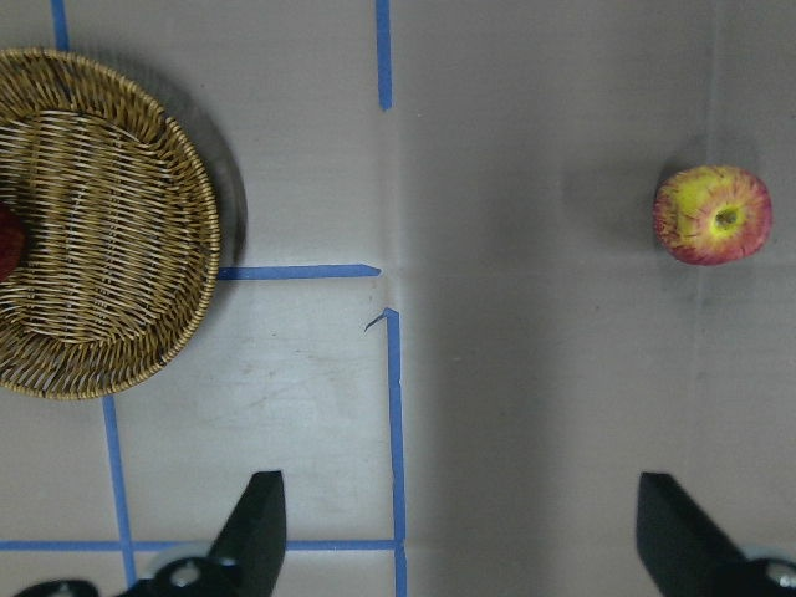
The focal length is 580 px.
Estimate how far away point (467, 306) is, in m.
0.456
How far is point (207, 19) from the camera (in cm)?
41.5
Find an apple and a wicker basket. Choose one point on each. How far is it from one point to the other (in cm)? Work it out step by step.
Apple: pixel (712, 210), depth ≈ 38.0 cm
Wicker basket: pixel (106, 297), depth ≈ 45.1 cm
Offset in the image plane ≈ 43.8 cm
Depth offset = 45.1 − 38.0 = 7.1 cm
Distance = √(offset in the image plane² + depth offset²) = √(43.8² + 7.1²) = 44.4 cm
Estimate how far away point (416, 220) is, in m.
0.442
